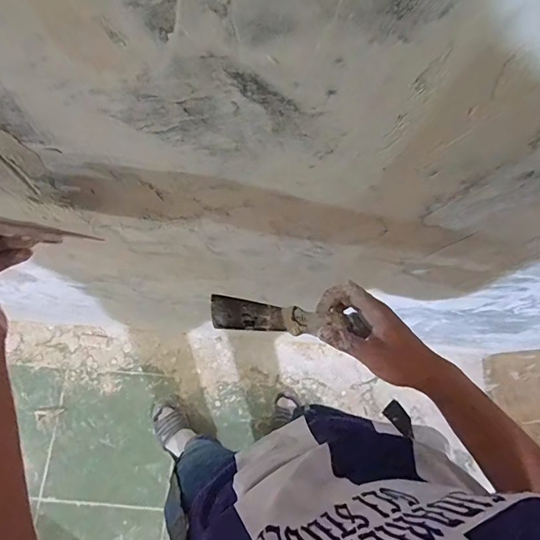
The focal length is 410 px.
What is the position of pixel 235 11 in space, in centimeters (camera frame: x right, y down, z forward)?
(-1.4, -10.8, 16.8)

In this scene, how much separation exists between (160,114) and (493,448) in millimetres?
437

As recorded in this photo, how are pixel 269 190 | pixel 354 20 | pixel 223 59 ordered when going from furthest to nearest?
pixel 269 190
pixel 223 59
pixel 354 20

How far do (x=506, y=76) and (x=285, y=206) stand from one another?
0.647 ft

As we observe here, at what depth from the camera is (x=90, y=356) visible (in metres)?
1.462

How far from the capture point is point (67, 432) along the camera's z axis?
140.1cm

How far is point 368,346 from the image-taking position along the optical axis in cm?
43.9

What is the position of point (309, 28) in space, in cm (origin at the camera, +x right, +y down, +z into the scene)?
(1.7, -10.3, 17.2)

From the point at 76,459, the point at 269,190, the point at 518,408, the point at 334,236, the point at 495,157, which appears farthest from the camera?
the point at 76,459

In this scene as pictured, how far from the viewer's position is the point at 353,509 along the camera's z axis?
0.318m

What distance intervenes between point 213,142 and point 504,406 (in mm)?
1415

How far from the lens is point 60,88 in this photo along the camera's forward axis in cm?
22.7

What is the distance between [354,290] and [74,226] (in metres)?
0.312

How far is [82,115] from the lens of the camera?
250mm

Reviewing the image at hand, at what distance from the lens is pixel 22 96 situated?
236 mm

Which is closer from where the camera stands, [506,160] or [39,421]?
[506,160]

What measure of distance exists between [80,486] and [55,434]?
186mm

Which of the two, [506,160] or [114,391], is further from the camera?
[114,391]

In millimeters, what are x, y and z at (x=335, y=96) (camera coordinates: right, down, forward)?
(34, -91, 213)

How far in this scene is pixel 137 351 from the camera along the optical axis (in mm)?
1473

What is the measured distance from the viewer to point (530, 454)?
0.408 meters

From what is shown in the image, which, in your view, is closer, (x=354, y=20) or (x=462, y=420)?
(x=354, y=20)

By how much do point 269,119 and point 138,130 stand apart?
8.8 cm
